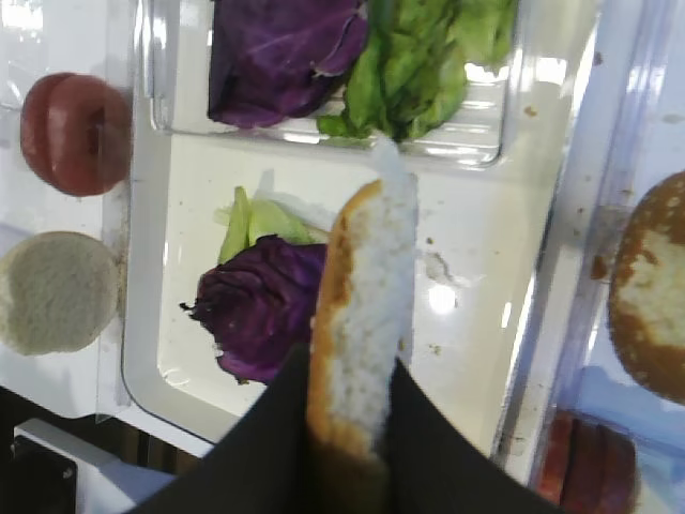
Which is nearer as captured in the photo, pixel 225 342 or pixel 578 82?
pixel 578 82

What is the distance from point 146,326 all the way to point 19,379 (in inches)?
7.39

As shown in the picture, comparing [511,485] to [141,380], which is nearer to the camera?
[511,485]

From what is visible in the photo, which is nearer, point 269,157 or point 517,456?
point 517,456

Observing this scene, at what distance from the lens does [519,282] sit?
27.0 centimetres

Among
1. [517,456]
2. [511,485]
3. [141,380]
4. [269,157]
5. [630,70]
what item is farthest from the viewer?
[141,380]

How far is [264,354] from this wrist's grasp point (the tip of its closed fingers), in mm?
179

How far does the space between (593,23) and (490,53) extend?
4.5 centimetres

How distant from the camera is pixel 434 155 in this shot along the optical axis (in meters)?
0.278

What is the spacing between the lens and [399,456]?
0.076 m

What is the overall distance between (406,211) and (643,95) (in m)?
0.199

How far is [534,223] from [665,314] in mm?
88

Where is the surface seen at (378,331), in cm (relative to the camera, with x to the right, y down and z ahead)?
(0.5, 1.5, 8.7)

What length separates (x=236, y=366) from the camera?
301mm

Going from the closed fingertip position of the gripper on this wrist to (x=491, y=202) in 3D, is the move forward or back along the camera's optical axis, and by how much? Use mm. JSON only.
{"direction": "forward", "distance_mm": 150}

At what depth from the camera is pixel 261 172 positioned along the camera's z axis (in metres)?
0.324

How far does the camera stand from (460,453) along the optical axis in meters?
0.075

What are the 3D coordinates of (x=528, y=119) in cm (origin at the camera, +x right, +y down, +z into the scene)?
(8.9, -5.9, 25.6)

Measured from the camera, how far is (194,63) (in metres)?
0.332

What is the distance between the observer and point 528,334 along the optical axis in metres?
0.274

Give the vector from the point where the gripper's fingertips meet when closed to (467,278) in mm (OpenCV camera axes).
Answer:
(66, -13, 162)

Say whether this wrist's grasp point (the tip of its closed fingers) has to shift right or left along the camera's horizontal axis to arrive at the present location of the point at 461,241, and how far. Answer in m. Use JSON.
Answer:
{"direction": "right", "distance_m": 0.062}

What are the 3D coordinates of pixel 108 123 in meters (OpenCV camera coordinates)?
(-0.152, -0.075, 0.337)

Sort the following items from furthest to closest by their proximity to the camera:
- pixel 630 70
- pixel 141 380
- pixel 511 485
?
pixel 141 380 → pixel 630 70 → pixel 511 485

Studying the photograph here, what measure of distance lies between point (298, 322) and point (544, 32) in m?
0.185

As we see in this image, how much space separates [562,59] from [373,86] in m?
0.089

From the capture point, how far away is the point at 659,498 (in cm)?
26.1
